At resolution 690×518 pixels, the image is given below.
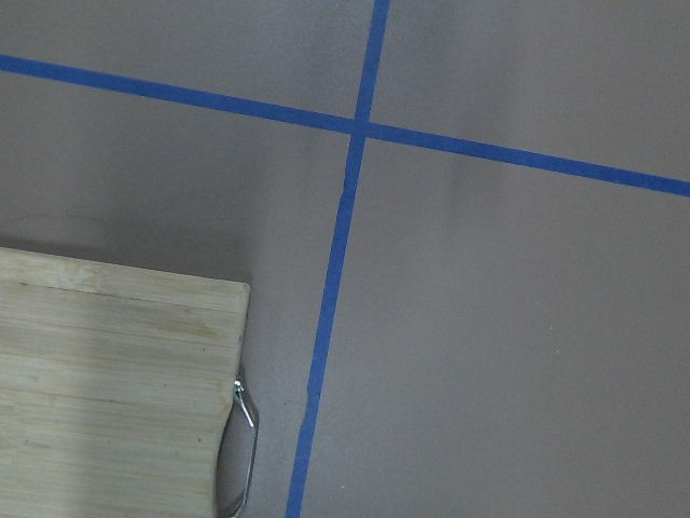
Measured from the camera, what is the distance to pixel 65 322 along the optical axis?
0.314 m

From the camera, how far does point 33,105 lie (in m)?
0.325

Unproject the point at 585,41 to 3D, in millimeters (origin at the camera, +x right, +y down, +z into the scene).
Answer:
(167, -150, 347)

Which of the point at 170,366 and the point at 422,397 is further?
the point at 422,397

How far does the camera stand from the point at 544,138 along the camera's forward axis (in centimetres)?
34.8

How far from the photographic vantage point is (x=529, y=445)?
356 mm

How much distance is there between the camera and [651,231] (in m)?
0.355

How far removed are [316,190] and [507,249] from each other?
5.48 inches

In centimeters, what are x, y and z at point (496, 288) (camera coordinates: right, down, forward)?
(10.5, 2.2, 35.0)

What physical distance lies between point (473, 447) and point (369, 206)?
0.185 meters

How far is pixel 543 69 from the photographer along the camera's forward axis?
346 millimetres

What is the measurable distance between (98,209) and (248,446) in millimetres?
188

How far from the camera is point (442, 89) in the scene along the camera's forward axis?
342mm

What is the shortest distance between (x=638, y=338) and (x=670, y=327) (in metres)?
0.025

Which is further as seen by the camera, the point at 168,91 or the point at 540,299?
the point at 540,299

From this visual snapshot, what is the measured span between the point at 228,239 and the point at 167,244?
1.58 inches

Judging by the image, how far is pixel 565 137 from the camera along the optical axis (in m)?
0.348

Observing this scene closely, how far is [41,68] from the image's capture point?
1.063ft

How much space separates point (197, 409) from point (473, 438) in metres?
0.191

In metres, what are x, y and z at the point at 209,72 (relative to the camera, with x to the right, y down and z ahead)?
(-0.091, -0.123, 0.331)

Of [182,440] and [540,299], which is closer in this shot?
[182,440]
